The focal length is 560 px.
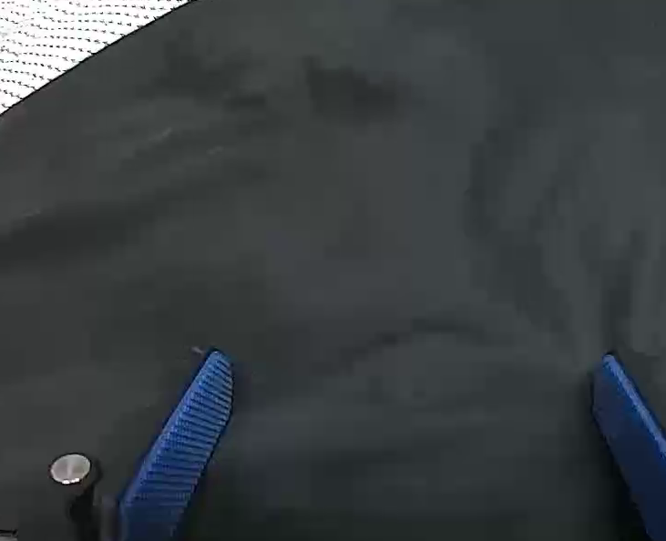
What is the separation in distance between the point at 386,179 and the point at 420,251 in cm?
3.0

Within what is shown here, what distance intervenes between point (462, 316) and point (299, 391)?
4.9cm

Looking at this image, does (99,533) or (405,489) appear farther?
(405,489)

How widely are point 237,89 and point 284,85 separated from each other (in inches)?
0.77

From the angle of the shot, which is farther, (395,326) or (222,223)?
(222,223)

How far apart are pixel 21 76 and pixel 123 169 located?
182 mm

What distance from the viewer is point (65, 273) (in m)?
0.178

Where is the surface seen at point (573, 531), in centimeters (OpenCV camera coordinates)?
(5.5, 6.5, 11.6)

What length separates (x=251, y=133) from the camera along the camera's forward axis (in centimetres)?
20.0

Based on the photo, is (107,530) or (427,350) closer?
(107,530)

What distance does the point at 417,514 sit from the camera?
127mm

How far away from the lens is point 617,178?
0.167 meters

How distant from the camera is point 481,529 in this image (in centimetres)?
12.2

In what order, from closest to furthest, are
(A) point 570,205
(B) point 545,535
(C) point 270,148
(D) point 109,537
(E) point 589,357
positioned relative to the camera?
(D) point 109,537, (B) point 545,535, (E) point 589,357, (A) point 570,205, (C) point 270,148

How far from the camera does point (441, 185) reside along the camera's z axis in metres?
0.177

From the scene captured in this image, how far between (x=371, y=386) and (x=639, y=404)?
68mm

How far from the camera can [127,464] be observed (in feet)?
0.319

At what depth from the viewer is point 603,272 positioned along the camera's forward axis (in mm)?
153

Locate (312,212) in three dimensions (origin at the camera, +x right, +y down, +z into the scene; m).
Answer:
(-0.006, -0.018, 0.179)

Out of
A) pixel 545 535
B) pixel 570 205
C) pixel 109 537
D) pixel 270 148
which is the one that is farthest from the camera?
pixel 270 148

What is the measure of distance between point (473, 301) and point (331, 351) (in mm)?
42

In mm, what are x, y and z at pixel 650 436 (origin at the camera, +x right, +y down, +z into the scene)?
(60, 34, 93)

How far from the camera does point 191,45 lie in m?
0.228
